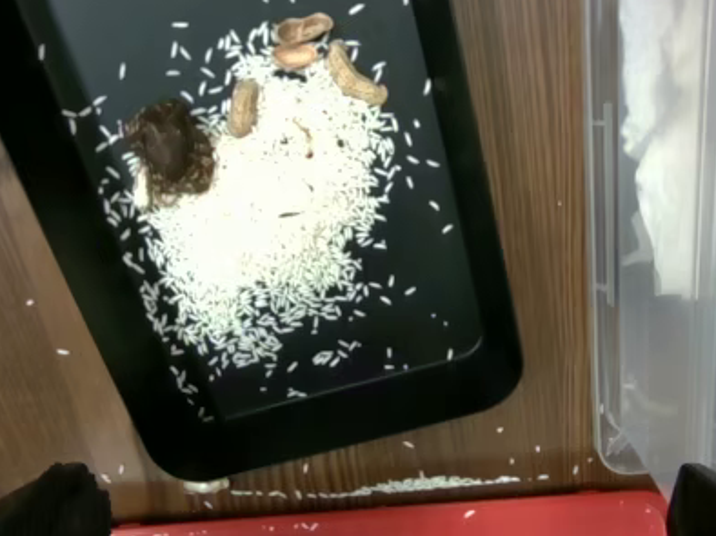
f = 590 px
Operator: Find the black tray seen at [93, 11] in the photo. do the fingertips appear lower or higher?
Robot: lower
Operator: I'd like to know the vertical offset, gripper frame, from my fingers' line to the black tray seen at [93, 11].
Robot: up: 6.7 cm
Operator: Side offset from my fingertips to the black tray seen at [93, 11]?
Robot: left: 12.9 cm
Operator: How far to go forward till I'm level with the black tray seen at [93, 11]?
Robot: about 21.2 cm
